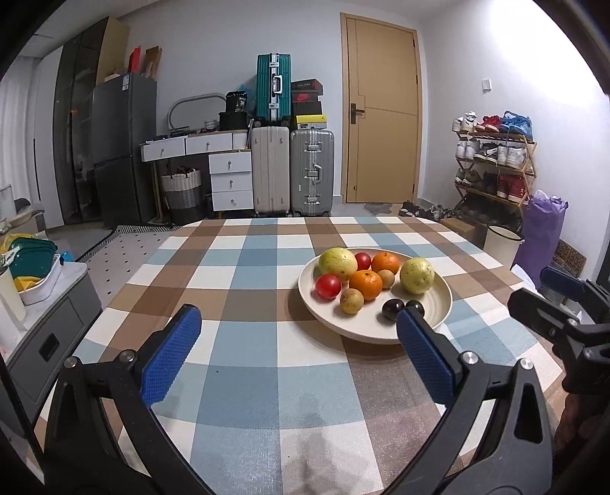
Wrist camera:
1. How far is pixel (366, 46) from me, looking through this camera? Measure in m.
Approx. 2.04 m.
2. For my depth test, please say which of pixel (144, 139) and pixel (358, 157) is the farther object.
Pixel (358, 157).
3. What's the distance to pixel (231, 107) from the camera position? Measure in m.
Approx. 1.93 m.
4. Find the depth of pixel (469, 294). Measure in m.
Approx. 0.31 m.
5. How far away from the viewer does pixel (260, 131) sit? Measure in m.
Approx. 1.95 m.
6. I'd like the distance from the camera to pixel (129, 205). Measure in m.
Approx. 1.95 m.
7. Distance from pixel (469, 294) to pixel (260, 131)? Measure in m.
Approx. 2.05 m.
